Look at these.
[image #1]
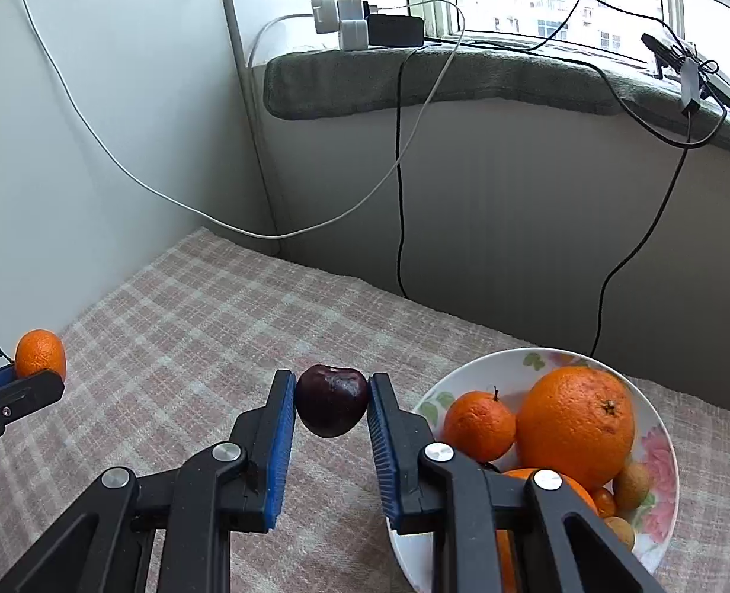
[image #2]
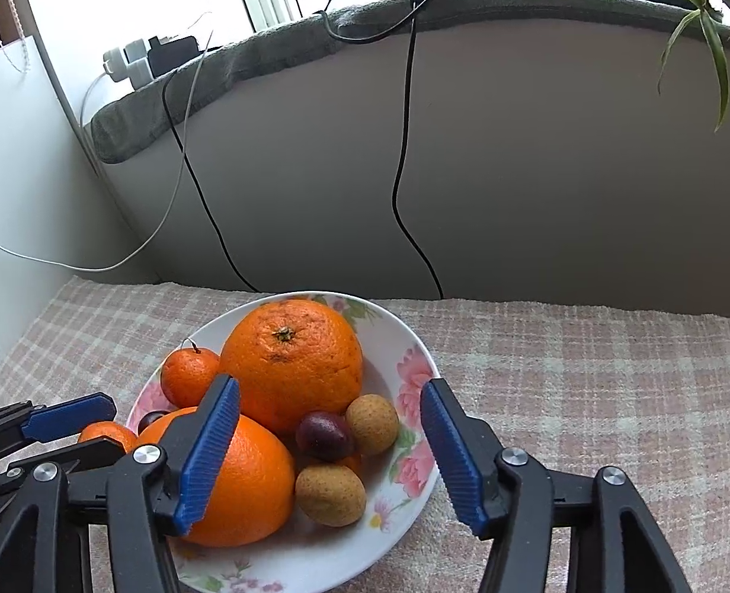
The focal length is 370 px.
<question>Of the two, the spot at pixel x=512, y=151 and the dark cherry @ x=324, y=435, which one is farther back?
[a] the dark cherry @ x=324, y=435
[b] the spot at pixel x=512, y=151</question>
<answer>[b]</answer>
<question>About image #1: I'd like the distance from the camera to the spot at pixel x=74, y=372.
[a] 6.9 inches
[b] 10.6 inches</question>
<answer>[b]</answer>
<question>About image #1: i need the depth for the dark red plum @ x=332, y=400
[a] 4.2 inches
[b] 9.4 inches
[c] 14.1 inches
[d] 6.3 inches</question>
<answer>[a]</answer>
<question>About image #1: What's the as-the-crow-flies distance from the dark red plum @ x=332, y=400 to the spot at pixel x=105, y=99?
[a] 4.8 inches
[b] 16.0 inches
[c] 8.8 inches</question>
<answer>[b]</answer>
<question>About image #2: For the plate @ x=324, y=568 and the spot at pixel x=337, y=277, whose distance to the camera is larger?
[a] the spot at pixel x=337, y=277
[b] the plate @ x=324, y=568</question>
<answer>[a]</answer>
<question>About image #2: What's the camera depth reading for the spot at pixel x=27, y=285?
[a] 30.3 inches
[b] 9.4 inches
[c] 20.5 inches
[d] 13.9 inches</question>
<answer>[d]</answer>
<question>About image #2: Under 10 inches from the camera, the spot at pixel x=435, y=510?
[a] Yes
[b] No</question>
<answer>[a]</answer>
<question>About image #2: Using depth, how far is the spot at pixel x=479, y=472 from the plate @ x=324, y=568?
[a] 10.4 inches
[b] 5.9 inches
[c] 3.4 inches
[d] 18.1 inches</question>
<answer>[c]</answer>
